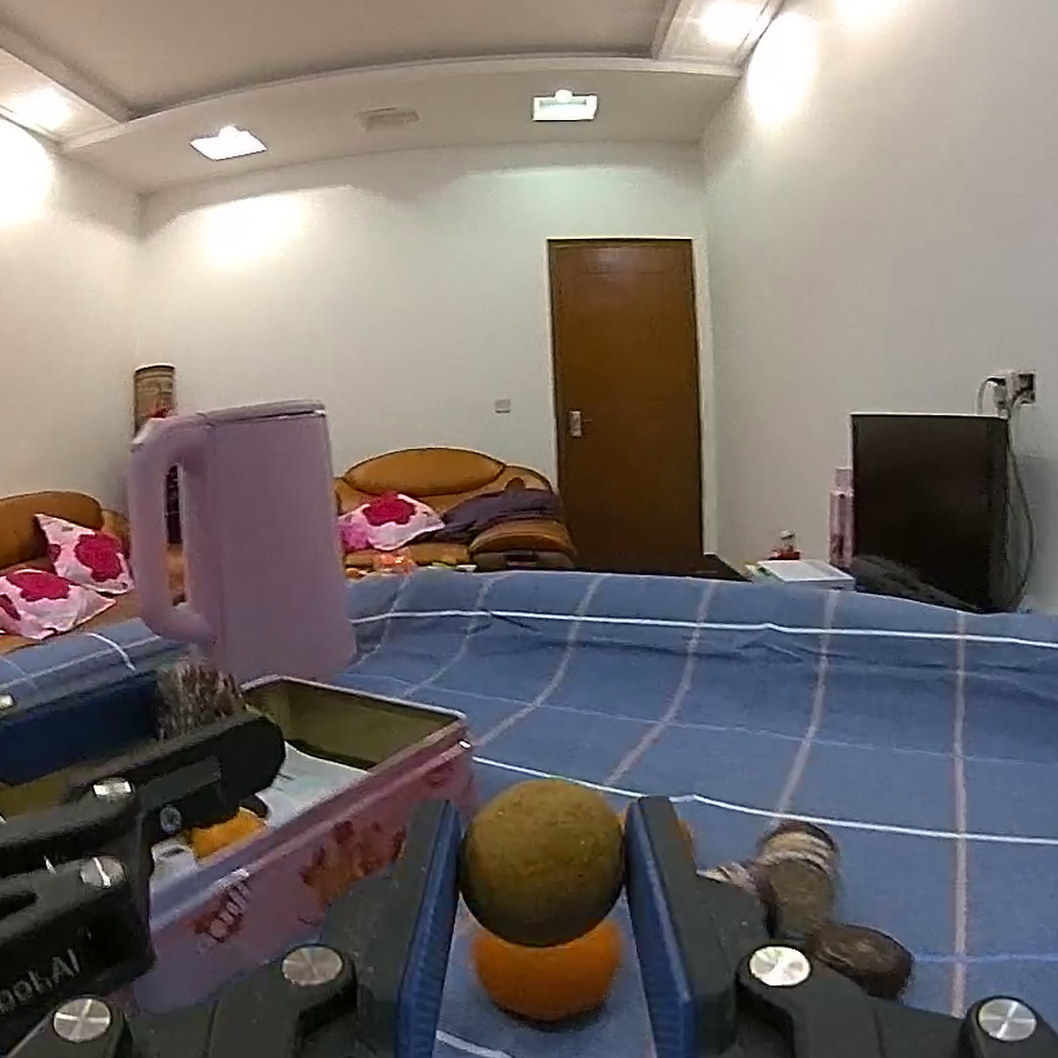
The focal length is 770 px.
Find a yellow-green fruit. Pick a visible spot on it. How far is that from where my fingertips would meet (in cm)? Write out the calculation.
Where the fingertips would meet: pixel (540, 830), depth ~ 12.9 cm
Yellow-green fruit: pixel (543, 851), depth ~ 10.8 cm
Forward = object depth - fingertip depth = 10.8 - 12.9 = -2.1 cm
Right of the fingertips ~ 0.0 cm
Down from the fingertips ~ -0.3 cm
Total distance = sqrt(forward**2 + right**2 + down**2) = sqrt((-2.1)**2 + 0.0**2 + (-0.3)**2) = 2.1 cm
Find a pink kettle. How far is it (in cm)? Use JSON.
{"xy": [259, 523], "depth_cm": 54.4}
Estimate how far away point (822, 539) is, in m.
2.922
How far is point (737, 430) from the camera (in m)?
4.054
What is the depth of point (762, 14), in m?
2.522
